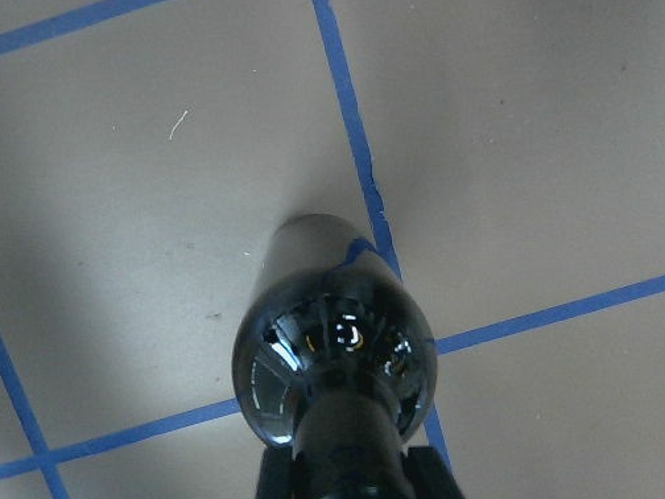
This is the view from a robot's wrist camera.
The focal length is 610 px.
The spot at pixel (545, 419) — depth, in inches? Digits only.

15.4

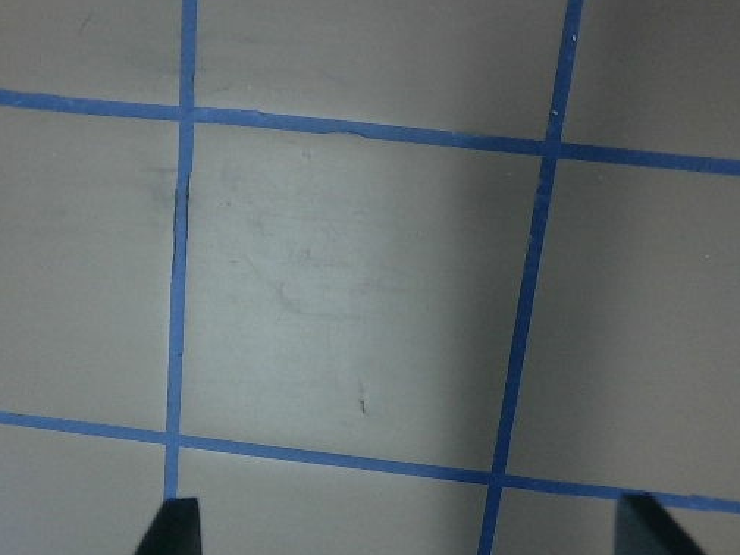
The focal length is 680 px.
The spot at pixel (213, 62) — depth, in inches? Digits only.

17.2

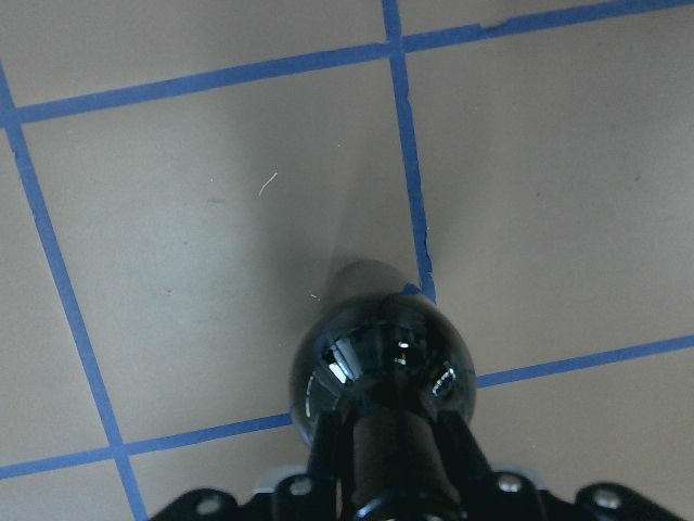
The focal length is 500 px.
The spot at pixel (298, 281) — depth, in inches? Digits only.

13.6

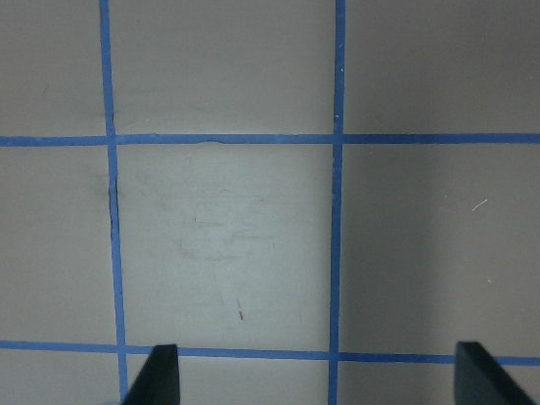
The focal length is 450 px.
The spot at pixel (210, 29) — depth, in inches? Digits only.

17.9

